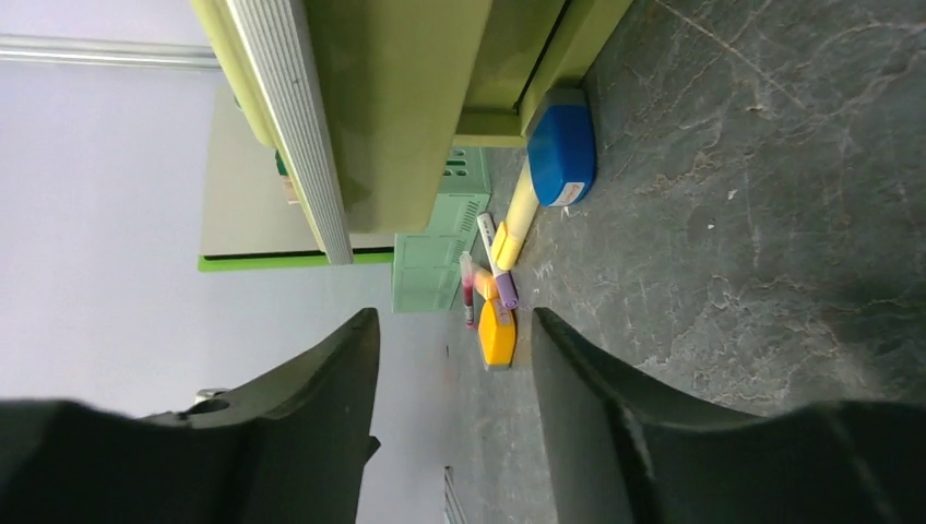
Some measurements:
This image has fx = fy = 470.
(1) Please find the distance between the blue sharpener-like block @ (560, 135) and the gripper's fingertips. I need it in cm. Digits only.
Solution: 12.7
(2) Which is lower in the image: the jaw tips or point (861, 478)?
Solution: point (861, 478)
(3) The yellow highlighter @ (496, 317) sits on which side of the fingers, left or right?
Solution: right
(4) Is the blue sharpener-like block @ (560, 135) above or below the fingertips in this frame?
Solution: above
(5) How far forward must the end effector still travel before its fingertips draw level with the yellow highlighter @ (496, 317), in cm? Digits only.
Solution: 12.2
